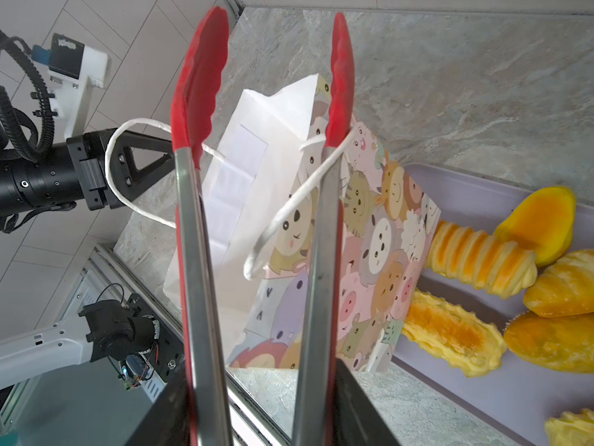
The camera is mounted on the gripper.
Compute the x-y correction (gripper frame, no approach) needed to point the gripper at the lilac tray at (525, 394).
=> It's 30.8 cm right and 23.0 cm down in the gripper's frame.
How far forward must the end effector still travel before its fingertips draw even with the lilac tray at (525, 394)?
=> Something like 13.8 cm.
